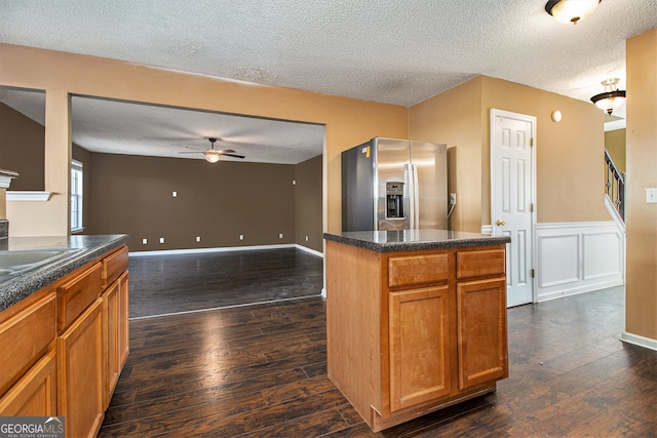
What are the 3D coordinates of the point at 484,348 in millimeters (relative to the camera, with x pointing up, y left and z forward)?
(-703, -845, 1646)

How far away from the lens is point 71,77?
8.97 ft

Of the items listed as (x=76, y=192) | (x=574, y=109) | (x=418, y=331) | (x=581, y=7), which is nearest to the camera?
(x=418, y=331)

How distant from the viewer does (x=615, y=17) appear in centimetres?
223

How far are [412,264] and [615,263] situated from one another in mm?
4418

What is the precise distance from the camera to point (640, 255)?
2457mm

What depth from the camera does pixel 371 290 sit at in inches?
58.4

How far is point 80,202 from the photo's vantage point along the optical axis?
651 cm

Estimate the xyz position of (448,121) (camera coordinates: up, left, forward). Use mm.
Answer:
(1138, -1396, 3537)

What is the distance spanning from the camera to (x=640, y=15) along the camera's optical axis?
2.21 meters

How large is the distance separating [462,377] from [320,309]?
6.33 feet

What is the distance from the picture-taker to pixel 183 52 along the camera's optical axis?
2705mm

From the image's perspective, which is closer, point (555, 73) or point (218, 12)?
point (218, 12)

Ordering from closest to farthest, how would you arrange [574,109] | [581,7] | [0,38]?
[581,7], [0,38], [574,109]

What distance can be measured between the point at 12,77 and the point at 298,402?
3.48 meters

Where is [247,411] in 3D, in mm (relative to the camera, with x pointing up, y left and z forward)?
(-1028, 429, 1614)

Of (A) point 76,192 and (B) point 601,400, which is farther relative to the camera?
(A) point 76,192

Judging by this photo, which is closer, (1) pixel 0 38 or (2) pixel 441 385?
(2) pixel 441 385

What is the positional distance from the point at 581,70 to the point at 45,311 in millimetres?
4377

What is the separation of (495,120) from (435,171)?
78cm

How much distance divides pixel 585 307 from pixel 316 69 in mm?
3814

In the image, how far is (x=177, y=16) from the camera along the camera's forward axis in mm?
2193

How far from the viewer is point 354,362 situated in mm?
1646
